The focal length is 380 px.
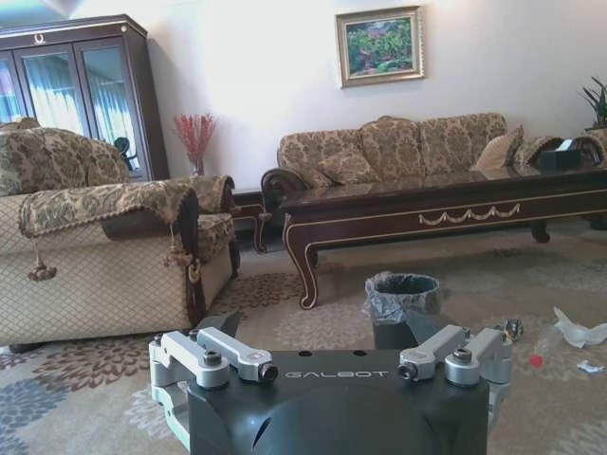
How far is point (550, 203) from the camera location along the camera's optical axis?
165.0 centimetres

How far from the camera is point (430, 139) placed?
329.9cm

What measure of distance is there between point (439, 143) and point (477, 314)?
216.1cm

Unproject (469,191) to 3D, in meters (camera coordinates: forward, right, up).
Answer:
(1.635, 0.723, 0.182)

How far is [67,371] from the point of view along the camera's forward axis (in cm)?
139.3

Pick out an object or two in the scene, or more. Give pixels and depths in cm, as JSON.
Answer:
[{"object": "bottle", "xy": [542, 346], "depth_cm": 116.5}]

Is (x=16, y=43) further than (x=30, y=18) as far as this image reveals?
No

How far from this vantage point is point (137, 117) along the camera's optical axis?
3193mm

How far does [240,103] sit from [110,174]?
1785mm

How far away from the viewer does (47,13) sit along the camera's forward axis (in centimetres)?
334.9

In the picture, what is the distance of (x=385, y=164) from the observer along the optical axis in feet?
10.892

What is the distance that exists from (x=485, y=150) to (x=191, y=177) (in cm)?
241.5

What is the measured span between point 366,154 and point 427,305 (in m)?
2.455

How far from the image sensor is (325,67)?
137.54 inches

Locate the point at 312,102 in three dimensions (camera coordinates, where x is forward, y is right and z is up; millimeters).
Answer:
(3554, 69, 1235)

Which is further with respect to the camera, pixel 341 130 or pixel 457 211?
pixel 341 130

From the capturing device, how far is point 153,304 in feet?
4.975

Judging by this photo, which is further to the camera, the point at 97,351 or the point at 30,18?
the point at 30,18
